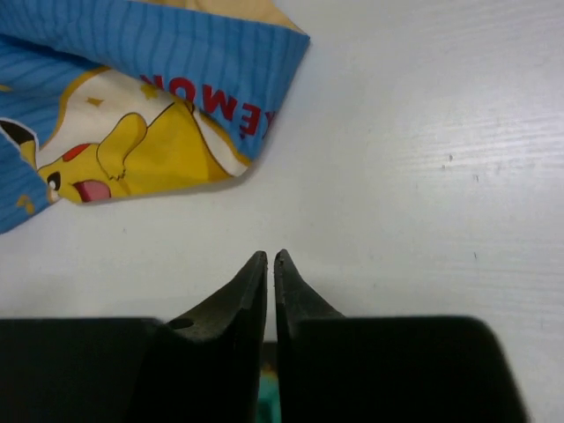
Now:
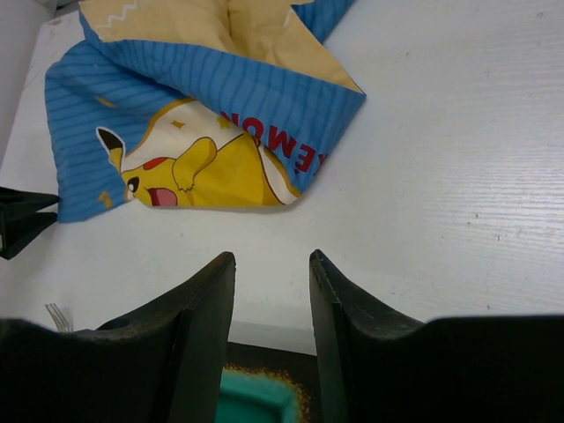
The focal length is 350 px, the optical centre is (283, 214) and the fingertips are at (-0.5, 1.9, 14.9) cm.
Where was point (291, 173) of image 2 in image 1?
[236, 138]
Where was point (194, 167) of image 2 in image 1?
[122, 150]
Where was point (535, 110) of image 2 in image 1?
[499, 29]
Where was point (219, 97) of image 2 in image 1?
[135, 57]
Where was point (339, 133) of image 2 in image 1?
[285, 85]
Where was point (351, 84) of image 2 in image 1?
[291, 25]
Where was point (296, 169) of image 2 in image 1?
[241, 134]
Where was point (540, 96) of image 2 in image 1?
[505, 13]
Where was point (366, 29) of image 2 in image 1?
out of view
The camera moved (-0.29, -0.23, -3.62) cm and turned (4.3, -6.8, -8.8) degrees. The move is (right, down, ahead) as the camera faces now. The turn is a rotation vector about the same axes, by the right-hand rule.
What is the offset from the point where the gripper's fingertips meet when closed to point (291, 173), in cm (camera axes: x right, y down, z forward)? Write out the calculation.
Match in image 1: (236, 138)
Lens distortion: small, but there's too little parallax to triangulate reliably
Depth ≈ 27.2 cm
Right of the camera = (x − centre x) × depth / focal length = (291 − 283) × 27.2 / 350 = 0.6 cm
Down from the camera = (y − centre y) × depth / focal length = (173 − 214) × 27.2 / 350 = -3.2 cm
Offset = (right, down, depth) − fingertips = (0.6, -3.2, 27.2) − (-0.5, 1.9, 14.9) = (1.1, -5.1, 12.3) cm
Between the fingers? no
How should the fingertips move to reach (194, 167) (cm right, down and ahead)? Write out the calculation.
Match in image 1: (122, 150)
Lens distortion: small
Corrected for the turn = (122, 150) rotated by (-4.3, 6.8, 8.8) degrees = (180, 160)
Parallax in x = 180 − 194 = -14 px
Pixels from centre = 180 − 283 = -103 px
Depth = (focal length × move right − pixels from centre × move ahead) / parallax = (350 × (-0.29) − (-103) × (-3.62)) / (-14) = (-101.5 − 372.86) / (-14) = -474.36 / (-14) = 33.9 cm
Right of the camera = (x − centre x) × depth / focal length = (194 − 283) × 33.9 / 350 = -8.6 cm
Down from the camera = (y − centre y) × depth / focal length = (167 − 214) × 33.9 / 350 = -4.6 cm
Offset = (right, down, depth) − fingertips = (-8.6, -4.6, 33.9) − (-0.5, 1.9, 14.9) = (-8.1, -6.5, 19.0) cm
Between the fingers? no
